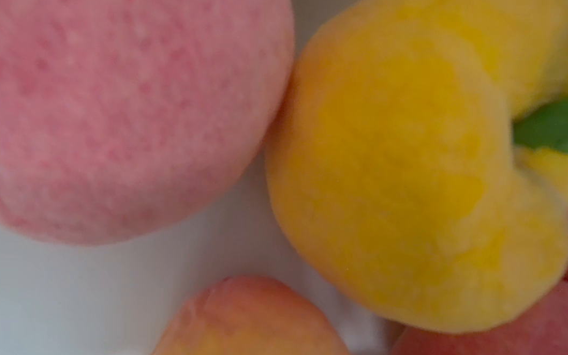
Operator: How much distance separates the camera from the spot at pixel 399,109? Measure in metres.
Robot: 0.07 metres
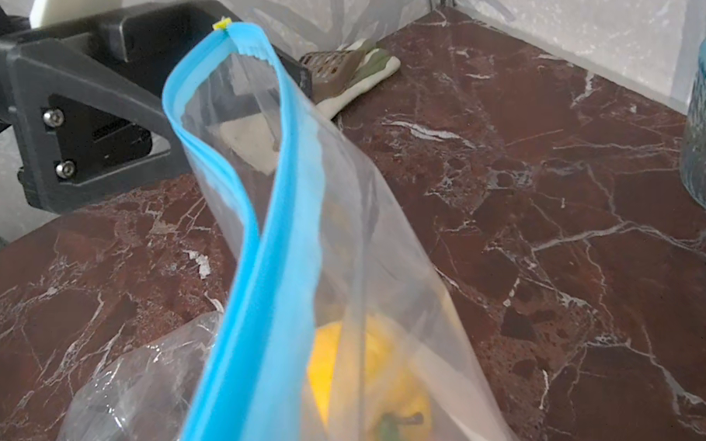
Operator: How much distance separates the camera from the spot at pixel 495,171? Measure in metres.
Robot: 0.53 metres
